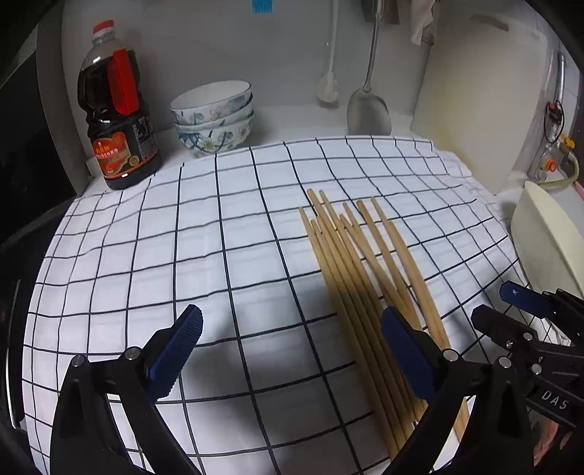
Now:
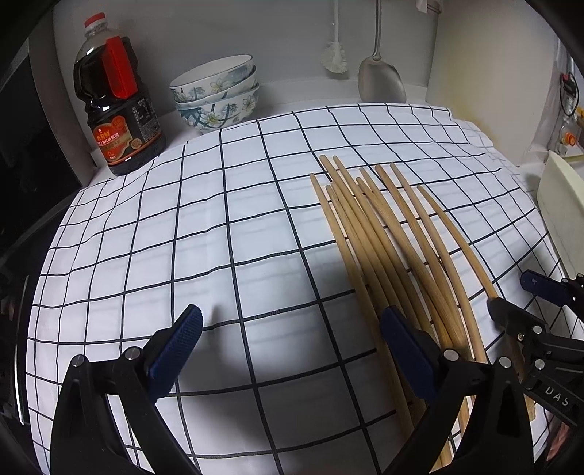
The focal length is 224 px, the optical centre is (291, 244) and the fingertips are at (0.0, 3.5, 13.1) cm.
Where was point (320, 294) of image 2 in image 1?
[305, 317]
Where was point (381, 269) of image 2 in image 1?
[358, 297]
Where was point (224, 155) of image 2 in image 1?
[219, 182]
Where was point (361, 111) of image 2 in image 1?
[347, 144]
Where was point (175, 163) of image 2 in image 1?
[172, 185]
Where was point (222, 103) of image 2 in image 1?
[219, 130]
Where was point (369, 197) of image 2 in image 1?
[350, 231]
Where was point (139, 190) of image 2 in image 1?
[138, 209]
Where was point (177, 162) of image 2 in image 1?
[175, 184]
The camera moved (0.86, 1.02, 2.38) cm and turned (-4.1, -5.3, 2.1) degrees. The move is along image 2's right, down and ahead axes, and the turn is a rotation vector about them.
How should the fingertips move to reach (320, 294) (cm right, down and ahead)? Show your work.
In image 1: (305, 317)
Lens distortion: small
Without the rotation = (305, 317) rotated by (4.1, 5.3, -2.1) degrees = (328, 299)
Shift in x = 328 - 320 = 8 px, too small to triangulate
Depth ~ 13.2 cm
Right of the camera = (x - centre x) * depth / focal length = (320 - 291) * 13.2 / 224 = 1.7 cm
Down from the camera = (y - centre y) * depth / focal length = (294 - 244) * 13.2 / 224 = 2.9 cm
From the fingertips = (right, down, depth) - fingertips = (1.7, 2.9, 13.2) - (0.0, 3.5, 13.1) = (1.7, -0.6, 0.1) cm
Between the fingers? yes
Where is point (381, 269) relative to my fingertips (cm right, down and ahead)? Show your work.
In image 1: (358, 297)
Lens distortion: small
Without the rotation = (358, 297) rotated by (4.1, 5.3, -2.1) degrees = (382, 279)
Shift in y = 279 - 269 = 10 px
Pixels from centre = 279 - 244 = 35 px
Depth = (focal length * move down - pixels from centre * move ahead) / shift = (224 * 1.02 - 35 * 2.38) / 10 = (228.48 - 83.3) / 10 = 145.18 / 10 = 14.5 cm
Right of the camera ~ 6.2 cm
Down from the camera ~ 1.7 cm
From the fingertips = (right, down, depth) - fingertips = (6.2, 1.7, 14.5) - (0.0, 3.5, 13.1) = (6.2, -1.8, 1.4) cm
Between the fingers? no
